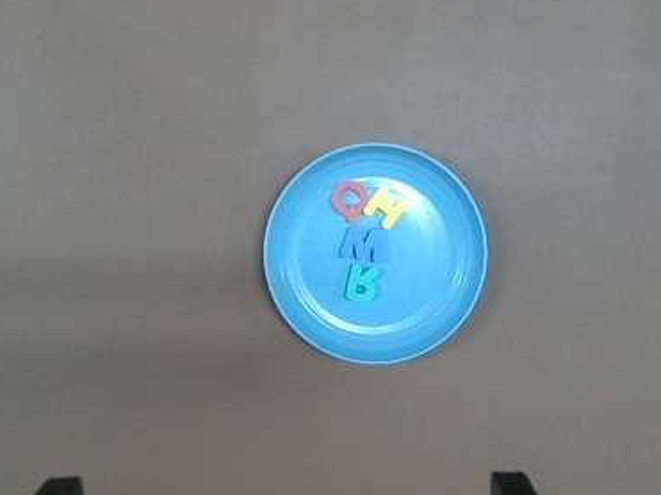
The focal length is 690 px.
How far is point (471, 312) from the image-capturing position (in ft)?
2.082

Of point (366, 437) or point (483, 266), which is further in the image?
point (366, 437)

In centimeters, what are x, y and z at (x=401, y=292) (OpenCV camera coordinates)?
(6.5, 4.1, 63.0)

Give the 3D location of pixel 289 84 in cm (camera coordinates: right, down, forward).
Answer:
(-3.7, -14.8, 62.2)

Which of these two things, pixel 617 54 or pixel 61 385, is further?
pixel 61 385

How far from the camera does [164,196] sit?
25.00 inches

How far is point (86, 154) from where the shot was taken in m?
0.634

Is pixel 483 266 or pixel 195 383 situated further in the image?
pixel 195 383

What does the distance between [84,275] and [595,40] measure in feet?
1.684

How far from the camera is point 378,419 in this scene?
25.48 inches

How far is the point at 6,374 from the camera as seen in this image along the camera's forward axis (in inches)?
25.83

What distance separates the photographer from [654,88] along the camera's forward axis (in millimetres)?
610

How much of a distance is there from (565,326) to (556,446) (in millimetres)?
113

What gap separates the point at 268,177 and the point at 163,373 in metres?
0.209

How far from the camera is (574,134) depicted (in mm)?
616

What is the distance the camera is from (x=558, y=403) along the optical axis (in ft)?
2.099

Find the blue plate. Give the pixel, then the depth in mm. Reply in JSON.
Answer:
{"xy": [430, 303], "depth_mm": 629}

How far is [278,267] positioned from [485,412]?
0.234 meters
